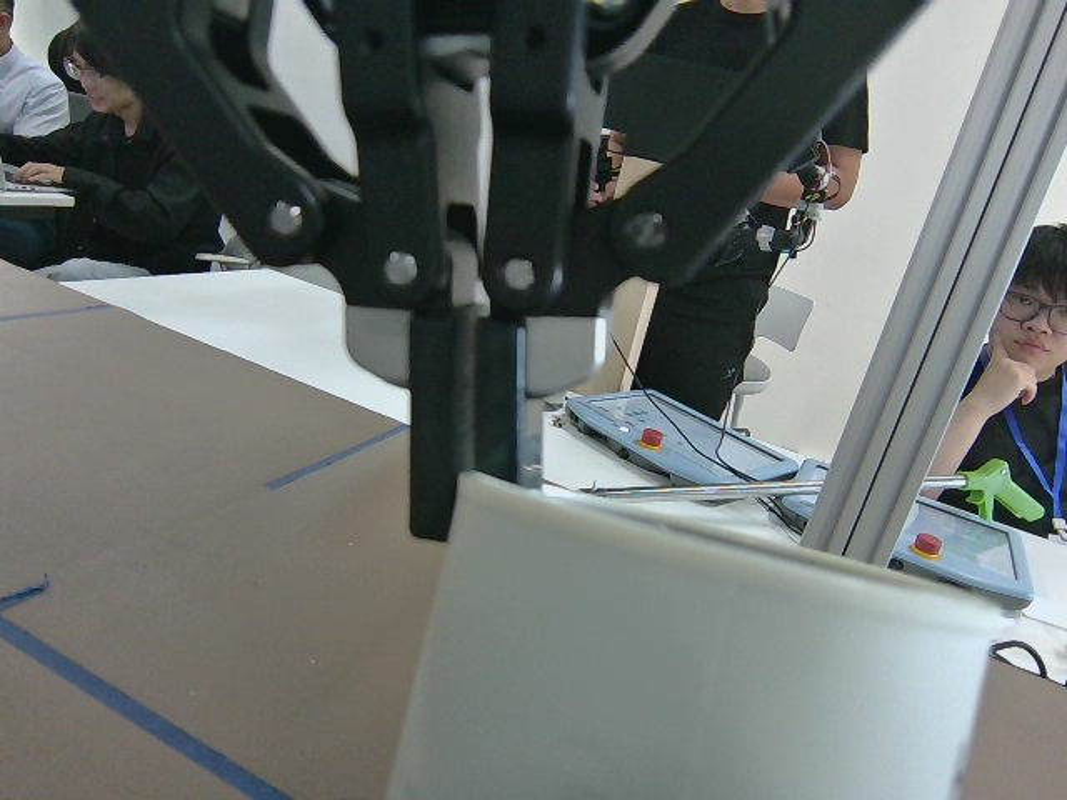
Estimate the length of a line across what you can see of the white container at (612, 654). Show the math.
Actual size ≈ 7.0 cm
Edge pixels: (428, 636), (968, 747)
Size in pixels = √((968 − 428)² + (747 − 636)²) = 551 px
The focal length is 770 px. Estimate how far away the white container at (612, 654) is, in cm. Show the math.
Distance = focal length × actual size / size in pixels = 770 × 7.0 / 551 = 9.8 cm
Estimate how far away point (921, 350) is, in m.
0.527
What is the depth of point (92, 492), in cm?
51.7
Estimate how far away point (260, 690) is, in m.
0.385
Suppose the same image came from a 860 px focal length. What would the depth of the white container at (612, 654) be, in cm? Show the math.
Distance = focal length × actual size / size in pixels = 860 × 7.0 / 551 = 10.9 cm
